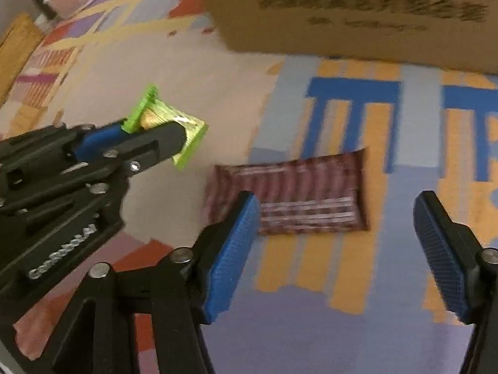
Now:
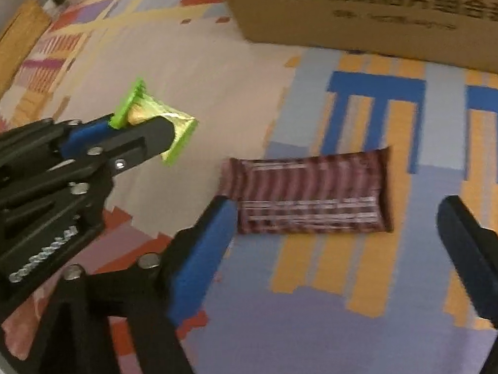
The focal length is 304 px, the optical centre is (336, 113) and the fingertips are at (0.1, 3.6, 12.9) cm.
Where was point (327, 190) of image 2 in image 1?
[306, 192]
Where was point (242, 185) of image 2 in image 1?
[226, 189]
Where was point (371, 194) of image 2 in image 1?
[348, 195]
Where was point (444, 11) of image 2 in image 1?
[414, 13]
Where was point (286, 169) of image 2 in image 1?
[267, 173]
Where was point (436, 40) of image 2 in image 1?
[409, 42]
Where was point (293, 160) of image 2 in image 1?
[273, 164]
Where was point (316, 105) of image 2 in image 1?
[295, 110]
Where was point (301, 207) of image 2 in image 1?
[281, 208]
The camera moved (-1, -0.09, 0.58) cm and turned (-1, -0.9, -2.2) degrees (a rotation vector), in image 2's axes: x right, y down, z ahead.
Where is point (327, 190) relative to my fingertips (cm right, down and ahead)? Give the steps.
In image 1: (306, 192)
Lens distortion: small
Corrected for the turn = (306, 192) rotated by (1, 0.9, 2.2) degrees = (308, 185)
Disparity in x = 308 - 327 = -19 px
Pixels from centre = 308 - 336 = -28 px
Depth = (focal length * move right - pixels from centre * move ahead) / disparity = (304 * (-1) - (-28) * 0.58) / (-19) = (-304 - (-16.24)) / (-19) = -287.76 / (-19) = 15.1 cm
Right of the camera = (x - centre x) * depth / focal length = (327 - 336) * 15.1 / 304 = -0.4 cm
Down from the camera = (y - centre y) * depth / focal length = (190 - 113) * 15.1 / 304 = 3.8 cm
Offset = (right, down, depth) - fingertips = (-0.4, 3.8, 15.1) - (0.1, 3.6, 12.9) = (-0.5, 0.2, 2.2) cm
Would the fingertips close on that exact spot? no
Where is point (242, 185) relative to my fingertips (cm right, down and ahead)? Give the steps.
In image 1: (226, 189)
Lens distortion: too large to triangulate
Depth by eye ≈ 15.2 cm
Right of the camera ≈ -5.0 cm
Down from the camera ≈ 3.8 cm
Offset = (right, down, depth) - fingertips = (-5.0, 3.8, 15.2) - (0.1, 3.6, 12.9) = (-5.1, 0.2, 2.3) cm
Would the fingertips close on that exact spot? no
